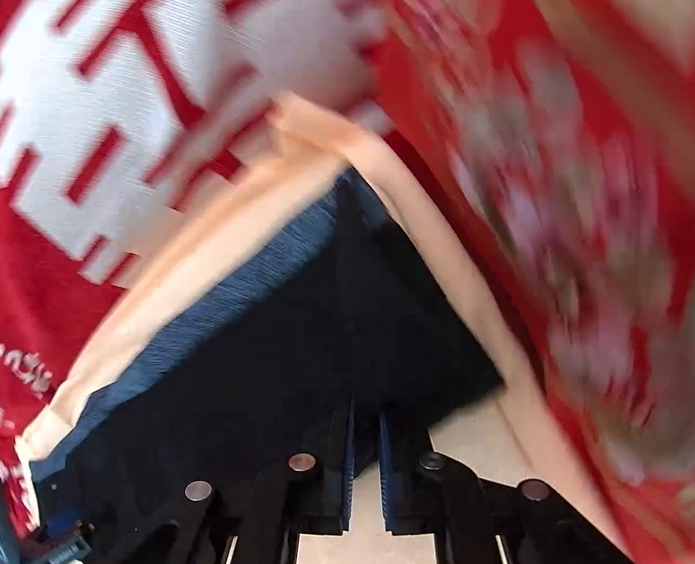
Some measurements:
[request] Work out how much farther the spot at (209, 332) lies from the camera than the spot at (533, 411) does.
[reply] 3.9 inches
[request] Work out how much farther the spot at (148, 175) lies from the camera than the spot at (536, 269) does.
[reply] 5.0 inches
[request] Work out how much farther the spot at (129, 178) lies from the camera than the spot at (451, 136) does.
[reply] 3.9 inches
[request] From the camera, how far is the spot at (548, 472)?
[reply] 4.1 inches
[request] Roughly how far is the spot at (536, 269) from the spot at (451, 136) in the actual scene?
[reply] 2.2 inches
